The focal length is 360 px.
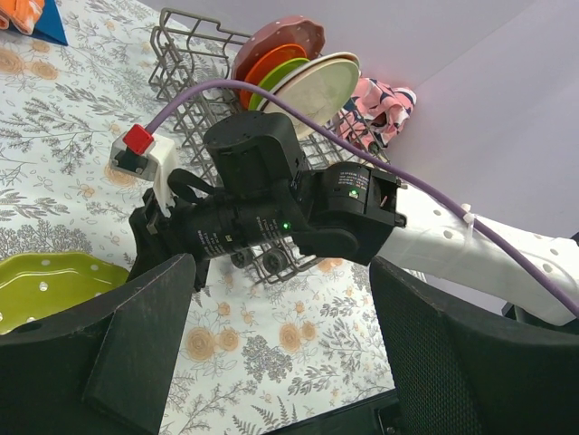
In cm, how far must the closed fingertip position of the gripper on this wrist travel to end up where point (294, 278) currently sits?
43.7

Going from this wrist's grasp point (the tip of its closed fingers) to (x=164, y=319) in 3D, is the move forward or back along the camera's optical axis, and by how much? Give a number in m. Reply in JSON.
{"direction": "back", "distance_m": 0.034}

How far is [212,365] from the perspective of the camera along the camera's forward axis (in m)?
0.425

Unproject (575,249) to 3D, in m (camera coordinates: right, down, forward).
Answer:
(0.250, 0.024, 0.298)

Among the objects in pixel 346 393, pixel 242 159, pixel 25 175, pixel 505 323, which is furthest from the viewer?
pixel 346 393

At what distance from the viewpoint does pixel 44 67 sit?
0.447 meters

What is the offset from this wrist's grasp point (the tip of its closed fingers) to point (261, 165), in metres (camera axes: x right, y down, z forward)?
(-0.014, -0.061, 0.126)

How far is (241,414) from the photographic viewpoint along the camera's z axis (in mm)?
422

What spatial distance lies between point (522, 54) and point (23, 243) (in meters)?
1.036

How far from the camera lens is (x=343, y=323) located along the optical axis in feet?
1.999

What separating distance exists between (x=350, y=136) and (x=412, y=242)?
2.180ft

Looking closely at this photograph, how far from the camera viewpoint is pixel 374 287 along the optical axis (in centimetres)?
14.0

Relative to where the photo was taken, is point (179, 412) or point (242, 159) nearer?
point (242, 159)

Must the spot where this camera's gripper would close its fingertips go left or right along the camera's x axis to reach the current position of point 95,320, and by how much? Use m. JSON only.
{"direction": "left", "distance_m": 0.041}

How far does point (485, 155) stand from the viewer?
33.69 inches

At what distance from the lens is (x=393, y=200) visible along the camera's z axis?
293 millimetres

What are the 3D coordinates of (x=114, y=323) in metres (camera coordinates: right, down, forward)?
(-0.040, 0.024, 0.083)

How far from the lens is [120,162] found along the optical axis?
29.2cm

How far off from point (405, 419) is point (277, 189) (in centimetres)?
20.1

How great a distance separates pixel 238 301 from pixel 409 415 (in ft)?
1.320

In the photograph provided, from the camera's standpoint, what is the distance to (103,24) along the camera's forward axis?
21.40 inches

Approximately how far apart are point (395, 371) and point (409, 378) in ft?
0.042

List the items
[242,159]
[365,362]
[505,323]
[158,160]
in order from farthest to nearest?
[365,362] → [158,160] → [242,159] → [505,323]

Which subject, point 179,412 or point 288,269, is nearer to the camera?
point 179,412

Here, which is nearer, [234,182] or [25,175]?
[234,182]

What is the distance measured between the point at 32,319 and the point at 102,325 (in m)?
0.316

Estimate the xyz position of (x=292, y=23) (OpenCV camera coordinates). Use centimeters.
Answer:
(1.6, -31.5, 56.2)
